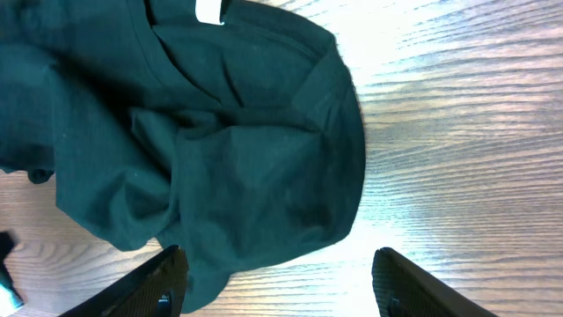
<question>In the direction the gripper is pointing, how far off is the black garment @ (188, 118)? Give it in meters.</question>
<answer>about 0.172 m</answer>
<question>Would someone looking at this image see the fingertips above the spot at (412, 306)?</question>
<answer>yes</answer>
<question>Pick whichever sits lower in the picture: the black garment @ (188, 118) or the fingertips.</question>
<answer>the fingertips</answer>
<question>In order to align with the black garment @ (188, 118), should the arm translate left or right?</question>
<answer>left</answer>
